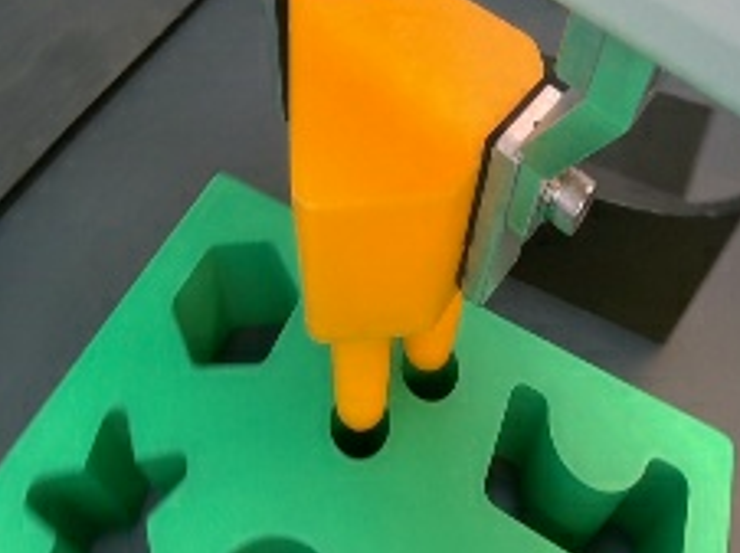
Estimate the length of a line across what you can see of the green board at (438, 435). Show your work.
Real size ≈ 25.2 cm
Opposite edges: (27, 435), (718, 435)
Apparent size = 718 − 27 = 691 px
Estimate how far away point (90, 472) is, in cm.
18.7
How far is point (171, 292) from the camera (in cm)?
22.0
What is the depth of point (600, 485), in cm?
17.4
